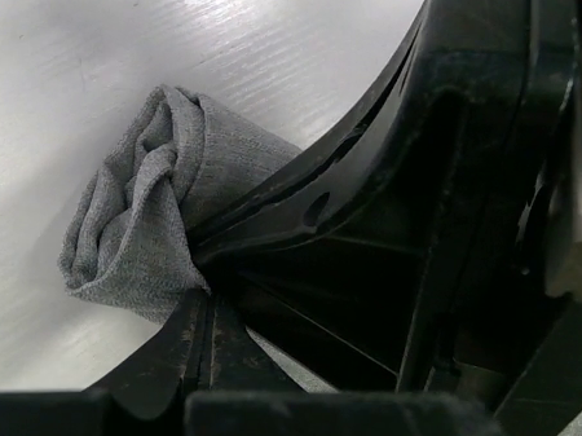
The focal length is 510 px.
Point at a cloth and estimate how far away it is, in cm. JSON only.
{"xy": [188, 158], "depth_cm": 14.9}
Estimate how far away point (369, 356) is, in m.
0.12
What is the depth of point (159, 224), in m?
0.14
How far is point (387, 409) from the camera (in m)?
0.03
